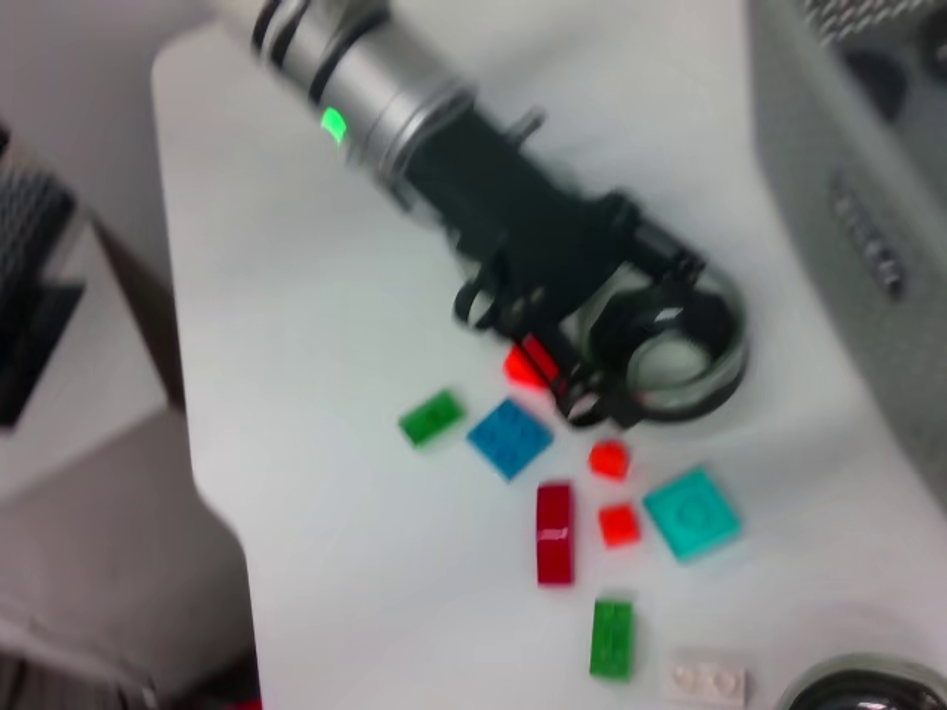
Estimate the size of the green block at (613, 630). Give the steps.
Actual span ≈ 3.1 cm
Edge pixels: (610, 678), (615, 601)
Span in the image = sqrt((615 - 610)^2 + (678 - 601)^2) = 77 px
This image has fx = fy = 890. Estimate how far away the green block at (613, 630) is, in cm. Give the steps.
Distance from the camera = focal length * actual span / span in the image = 890 * 3.1 / 77 = 35.8 cm
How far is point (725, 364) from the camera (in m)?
0.40
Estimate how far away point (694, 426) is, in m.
0.43
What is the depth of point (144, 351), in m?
0.84
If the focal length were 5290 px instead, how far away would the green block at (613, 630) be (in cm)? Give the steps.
Distance from the camera = focal length * actual span / span in the image = 5290 * 3.1 / 77 = 213.0 cm
